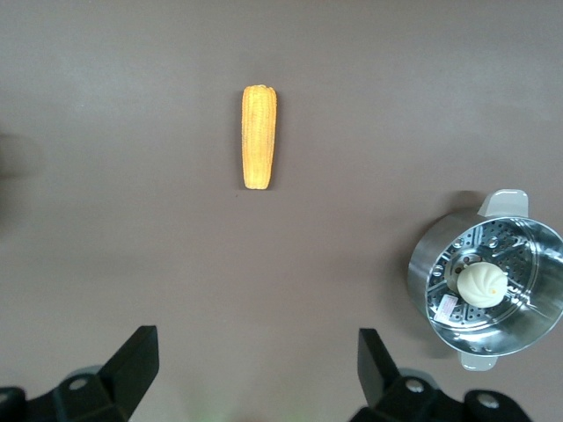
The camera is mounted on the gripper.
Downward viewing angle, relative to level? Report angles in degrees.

77°

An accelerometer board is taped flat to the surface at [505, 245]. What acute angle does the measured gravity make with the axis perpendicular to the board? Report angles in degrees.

1°

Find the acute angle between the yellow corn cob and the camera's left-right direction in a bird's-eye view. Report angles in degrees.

89°

